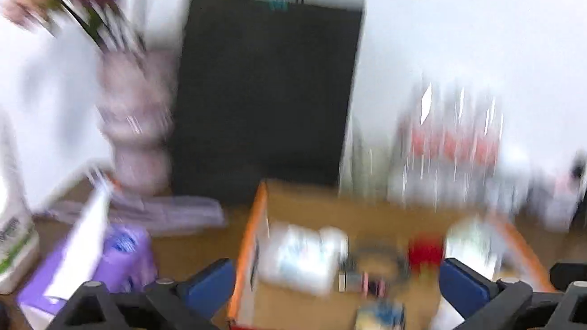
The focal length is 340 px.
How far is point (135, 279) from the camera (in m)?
0.263
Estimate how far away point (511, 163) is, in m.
0.555
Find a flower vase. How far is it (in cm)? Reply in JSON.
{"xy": [136, 130], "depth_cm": 42.3}
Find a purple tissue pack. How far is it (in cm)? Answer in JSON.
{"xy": [111, 260], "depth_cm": 24.0}
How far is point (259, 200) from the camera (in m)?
0.383
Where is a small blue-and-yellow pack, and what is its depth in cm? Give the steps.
Pixel: (380, 319)
Endpoints: (354, 320), (405, 318)
Size in pixels = sqrt((405 - 354)^2 + (320 - 318)^2) = 51 px
Actual size: about 5.1 cm
Depth = focal length * actual size / size in pixels = 340 * 5.1 / 51 = 34.0 cm
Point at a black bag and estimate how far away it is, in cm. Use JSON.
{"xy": [268, 95], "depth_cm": 42.8}
